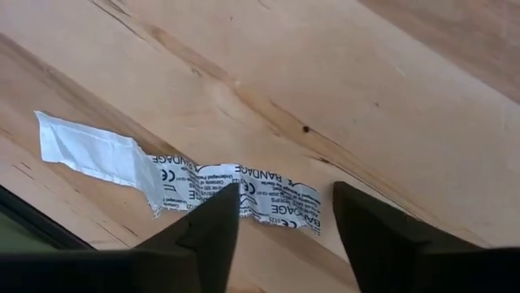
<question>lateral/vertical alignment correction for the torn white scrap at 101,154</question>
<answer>left 9 centimetres and up 0 centimetres</answer>
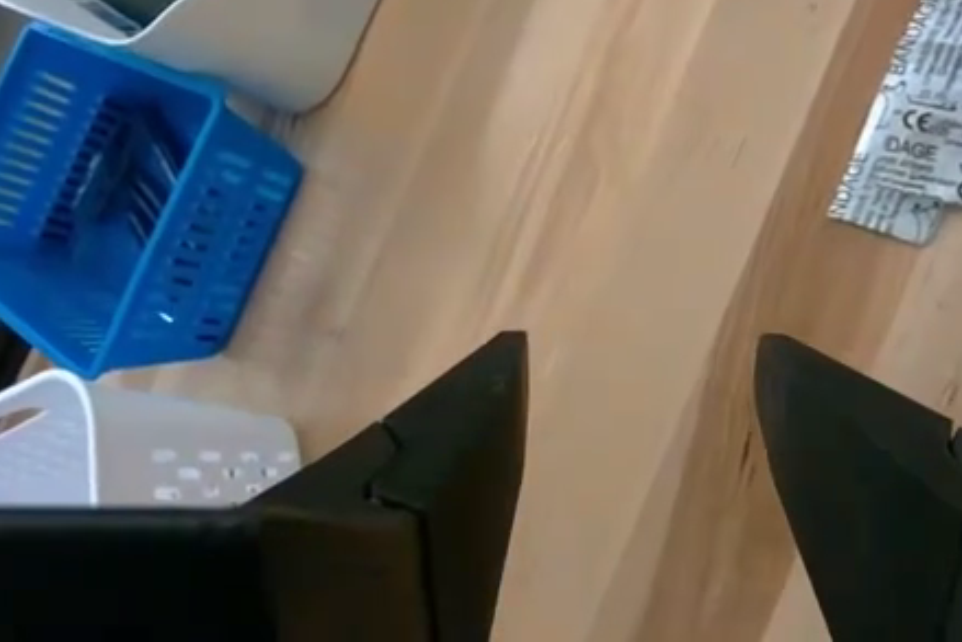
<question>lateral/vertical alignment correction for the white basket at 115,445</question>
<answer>left 14 centimetres and down 6 centimetres</answer>
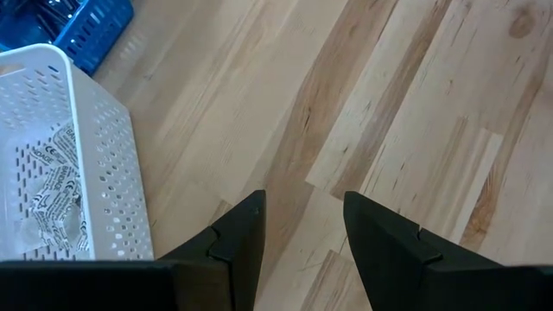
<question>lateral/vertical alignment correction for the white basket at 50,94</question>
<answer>left 20 centimetres and up 3 centimetres</answer>
